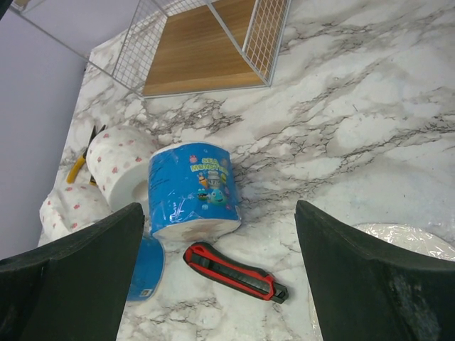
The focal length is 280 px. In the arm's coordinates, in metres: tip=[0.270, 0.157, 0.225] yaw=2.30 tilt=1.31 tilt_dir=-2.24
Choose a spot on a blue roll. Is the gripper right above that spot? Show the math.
Blue roll: pixel (193, 199)
Going straight down, the gripper lands at: (326, 248)
Gap right in the image ≈ -0.111 m
Gap up in the image ≈ 0.053 m
Image right, in the arm's axes = (cos(yaw), sin(yaw)) = (cos(2.30), sin(2.30)) = (-0.666, 0.746)
Image up, in the arm's axes = (-sin(yaw), cos(yaw)) = (-0.746, -0.666)
Move = gap right × image right + gap up × image up = -0.111 × (-0.666, 0.746) + 0.053 × (-0.746, -0.666) = (0.034, -0.118) m
Goal = tip + move = (0.270, 0.157) + (0.034, -0.118) = (0.304, 0.039) m
Length of the move = √(0.034² + (-0.118)²) = 0.123 m
Lined up (within 0.02 m)? 0.123 ≥ 0.02, so no
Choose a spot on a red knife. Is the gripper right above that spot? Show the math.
Red knife: pixel (254, 282)
Going straight down, the gripper lands at: (326, 248)
Gap right in the image ≈ -0.086 m
Gap up in the image ≈ -0.033 m
Image right, in the arm's axes = (cos(yaw), sin(yaw)) = (cos(2.30), sin(2.30)) = (-0.666, 0.746)
Image up, in the arm's axes = (-sin(yaw), cos(yaw)) = (-0.746, -0.666)
Move = gap right × image right + gap up × image up = -0.086 × (-0.666, 0.746) + (-0.033) × (-0.746, -0.666) = (0.082, -0.042) m
Goal = tip + move = (0.270, 0.157) + (0.082, -0.042) = (0.352, 0.115) m
Length of the move = √(0.082² + (-0.042)²) = 0.092 m
Lined up (within 0.02 m)? 0.092 ≥ 0.02, so no
